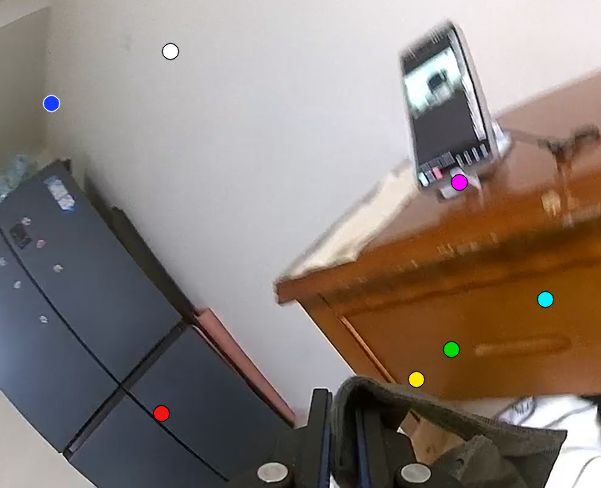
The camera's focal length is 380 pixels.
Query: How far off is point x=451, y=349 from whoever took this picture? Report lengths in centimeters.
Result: Point x=451, y=349 sits about 34.2 cm away.
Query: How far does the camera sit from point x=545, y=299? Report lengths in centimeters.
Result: Somewhere near 24.4 cm.
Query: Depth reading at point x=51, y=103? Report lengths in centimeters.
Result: The depth is 152.7 cm.
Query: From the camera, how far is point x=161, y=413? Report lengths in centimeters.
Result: Its depth is about 140.2 cm.
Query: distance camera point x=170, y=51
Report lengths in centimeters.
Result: It's about 90.3 cm away.
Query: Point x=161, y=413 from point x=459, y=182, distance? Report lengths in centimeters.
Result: The distance is about 154.4 cm.
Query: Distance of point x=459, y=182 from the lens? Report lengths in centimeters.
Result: Looks like 26.4 cm.
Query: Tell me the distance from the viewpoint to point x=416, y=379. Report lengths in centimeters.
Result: 40.9 cm, roughly.
